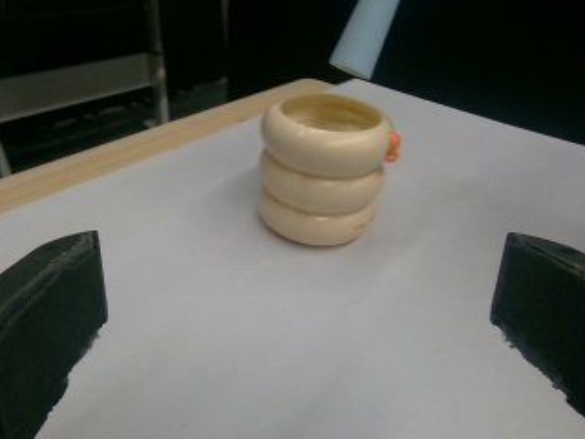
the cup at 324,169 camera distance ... 28.1 centimetres
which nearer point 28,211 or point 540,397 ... point 540,397
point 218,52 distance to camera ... 224.8 centimetres
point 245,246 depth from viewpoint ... 32.3 centimetres
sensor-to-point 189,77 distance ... 224.1 centimetres
